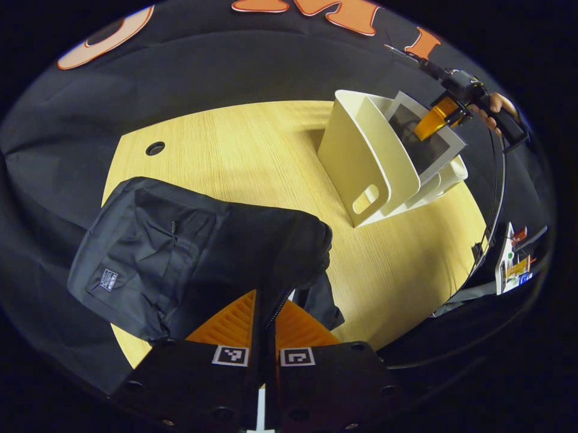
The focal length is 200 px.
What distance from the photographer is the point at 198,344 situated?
0.058m

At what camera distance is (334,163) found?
0.355 meters

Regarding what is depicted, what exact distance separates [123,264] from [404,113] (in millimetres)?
550

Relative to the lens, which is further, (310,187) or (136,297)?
(310,187)

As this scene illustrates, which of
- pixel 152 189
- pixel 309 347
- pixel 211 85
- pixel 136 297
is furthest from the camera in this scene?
pixel 211 85

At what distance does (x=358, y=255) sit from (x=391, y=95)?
63.8 cm

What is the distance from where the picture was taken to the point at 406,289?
12.59 inches

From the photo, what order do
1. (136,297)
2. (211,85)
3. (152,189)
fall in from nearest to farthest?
(136,297), (152,189), (211,85)

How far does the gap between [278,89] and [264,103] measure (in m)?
0.064

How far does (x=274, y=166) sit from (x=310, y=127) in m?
0.180

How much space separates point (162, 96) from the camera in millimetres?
311

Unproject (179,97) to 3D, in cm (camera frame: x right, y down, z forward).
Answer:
(-26.1, -34.8, 33.9)

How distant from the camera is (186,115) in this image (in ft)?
1.316

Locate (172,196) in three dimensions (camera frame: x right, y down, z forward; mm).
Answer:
(-180, -37, 259)

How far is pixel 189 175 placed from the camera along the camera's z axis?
33.7 centimetres

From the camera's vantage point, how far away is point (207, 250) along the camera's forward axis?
25.1 cm

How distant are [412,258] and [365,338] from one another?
0.211 meters

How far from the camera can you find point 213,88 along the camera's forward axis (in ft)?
1.157

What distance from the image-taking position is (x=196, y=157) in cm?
35.5

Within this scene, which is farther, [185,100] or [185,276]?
[185,100]

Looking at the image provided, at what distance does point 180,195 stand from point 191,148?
175 millimetres

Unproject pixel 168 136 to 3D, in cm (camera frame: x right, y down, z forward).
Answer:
(-28.7, -22.8, 36.8)

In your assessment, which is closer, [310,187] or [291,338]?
[291,338]
